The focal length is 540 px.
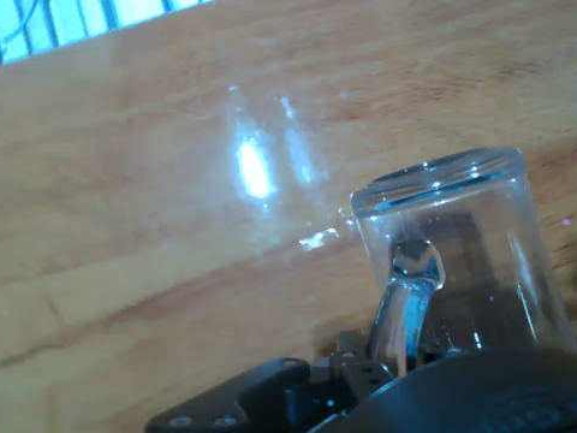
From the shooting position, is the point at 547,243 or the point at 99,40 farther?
the point at 99,40

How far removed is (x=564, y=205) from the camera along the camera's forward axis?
382 millimetres

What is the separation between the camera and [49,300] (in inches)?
15.96

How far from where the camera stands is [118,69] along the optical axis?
1.332ft

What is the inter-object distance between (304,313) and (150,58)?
0.719 feet

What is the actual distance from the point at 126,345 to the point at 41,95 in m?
0.197

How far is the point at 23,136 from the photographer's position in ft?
1.345

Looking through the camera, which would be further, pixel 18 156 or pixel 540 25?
pixel 18 156

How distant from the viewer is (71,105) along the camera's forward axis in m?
0.408

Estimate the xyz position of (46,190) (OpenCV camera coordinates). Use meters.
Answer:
(-0.181, -0.019, 0.408)

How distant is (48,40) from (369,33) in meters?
0.239

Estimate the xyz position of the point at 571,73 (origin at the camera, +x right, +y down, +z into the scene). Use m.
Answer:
(0.198, -0.100, 0.383)

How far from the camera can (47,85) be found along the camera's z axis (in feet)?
1.343

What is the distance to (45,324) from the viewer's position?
0.405 m

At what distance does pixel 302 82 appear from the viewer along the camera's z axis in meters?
0.396

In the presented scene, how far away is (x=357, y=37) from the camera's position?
39.4 centimetres

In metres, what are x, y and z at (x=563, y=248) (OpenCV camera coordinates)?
(0.193, 0.022, 0.382)

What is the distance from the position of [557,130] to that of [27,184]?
386 millimetres

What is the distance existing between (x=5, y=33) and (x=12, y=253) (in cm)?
16.6

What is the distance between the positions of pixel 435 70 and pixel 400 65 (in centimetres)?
2.5
